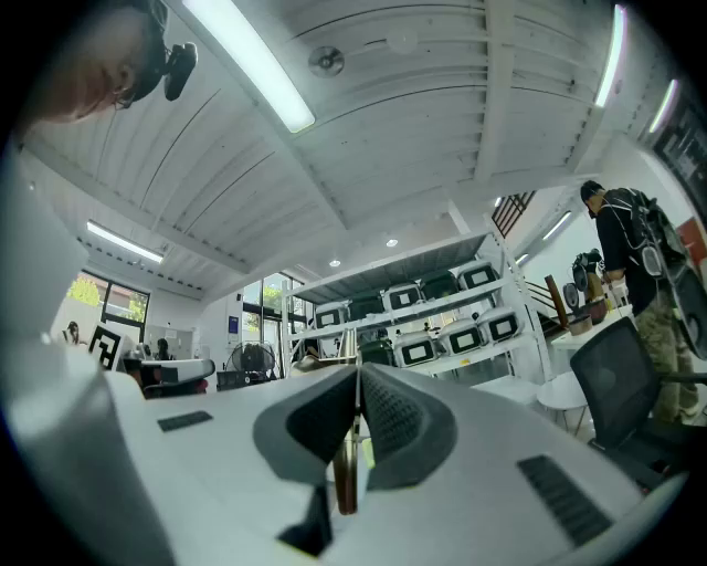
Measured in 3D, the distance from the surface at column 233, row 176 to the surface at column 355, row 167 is 126.4 centimetres.
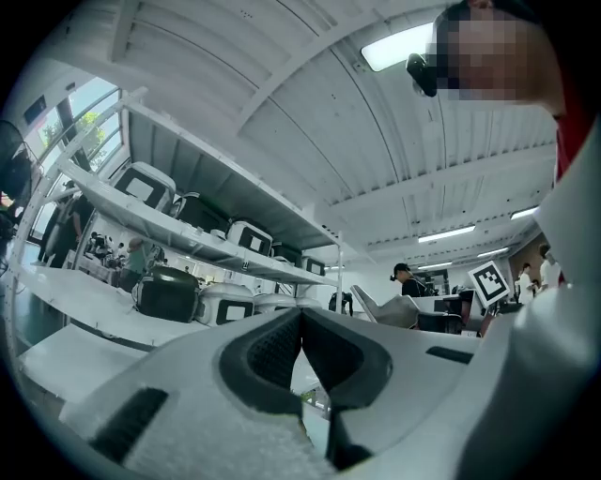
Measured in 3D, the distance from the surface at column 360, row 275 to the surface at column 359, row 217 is 286.0 centimetres.
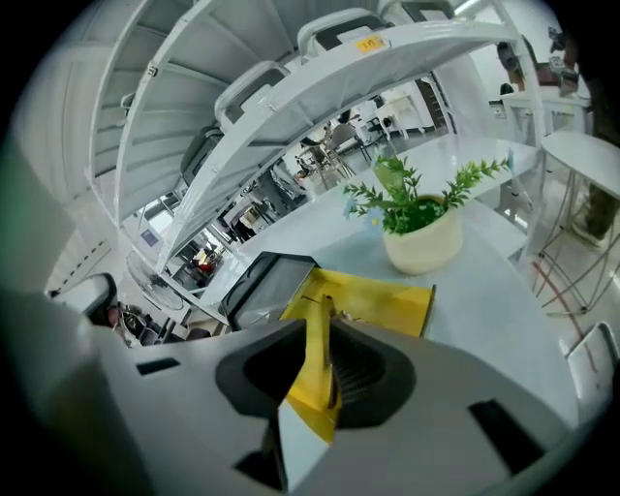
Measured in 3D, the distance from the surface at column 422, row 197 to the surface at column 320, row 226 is 39.8 centimetres.
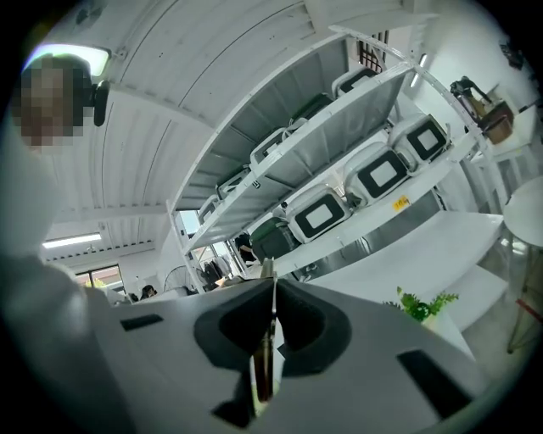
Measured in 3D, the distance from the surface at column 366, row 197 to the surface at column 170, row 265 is 474.1 centimetres.
